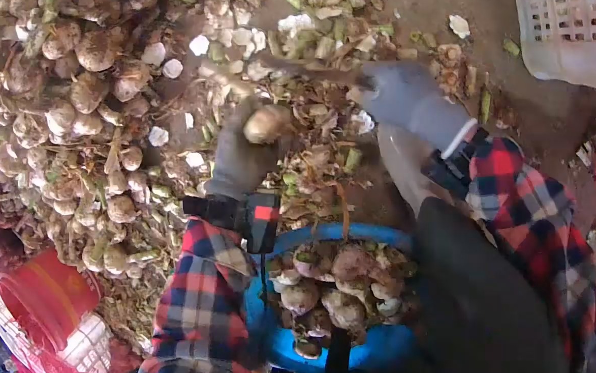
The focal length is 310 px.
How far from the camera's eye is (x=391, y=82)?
30.0 cm

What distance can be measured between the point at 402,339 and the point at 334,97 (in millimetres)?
427

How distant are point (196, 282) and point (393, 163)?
0.303 meters

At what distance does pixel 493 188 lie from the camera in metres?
0.258

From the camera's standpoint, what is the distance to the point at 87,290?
0.665m

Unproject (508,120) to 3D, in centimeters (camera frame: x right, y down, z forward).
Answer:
(34.6, -9.6, 41.8)

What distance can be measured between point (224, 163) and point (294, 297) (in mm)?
250

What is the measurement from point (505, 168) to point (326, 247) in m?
0.259

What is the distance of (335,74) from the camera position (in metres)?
0.311

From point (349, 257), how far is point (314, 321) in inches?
7.21

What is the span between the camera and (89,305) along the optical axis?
692mm

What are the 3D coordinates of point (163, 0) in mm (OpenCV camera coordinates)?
(-229, -309, 425)

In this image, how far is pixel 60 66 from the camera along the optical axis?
0.320 meters

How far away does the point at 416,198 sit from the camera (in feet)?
1.337

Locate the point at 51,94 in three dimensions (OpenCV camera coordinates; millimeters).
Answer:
(-364, -123, 338)

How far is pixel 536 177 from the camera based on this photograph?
0.238m

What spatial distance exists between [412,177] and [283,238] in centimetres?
19.7

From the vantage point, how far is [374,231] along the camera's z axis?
1.288 ft
